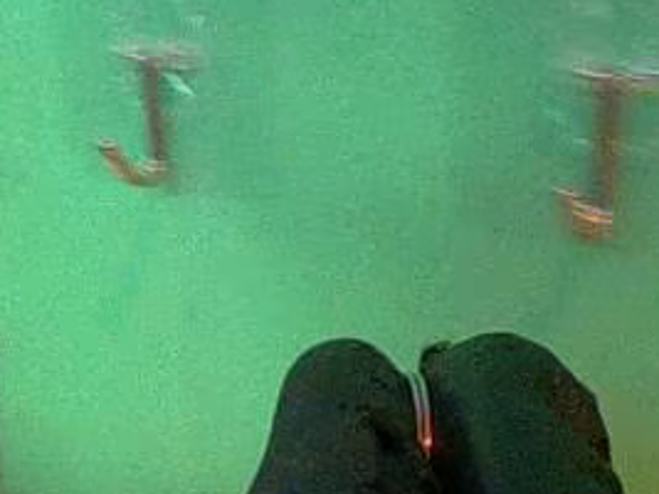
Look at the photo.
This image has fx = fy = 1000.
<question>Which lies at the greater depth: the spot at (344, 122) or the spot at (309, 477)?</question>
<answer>spot at (344, 122)</answer>
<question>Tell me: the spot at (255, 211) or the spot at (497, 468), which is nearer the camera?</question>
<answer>spot at (497, 468)</answer>
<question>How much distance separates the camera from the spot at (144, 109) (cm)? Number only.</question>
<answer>20.1</answer>
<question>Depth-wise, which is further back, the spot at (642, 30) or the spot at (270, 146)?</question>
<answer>spot at (270, 146)</answer>
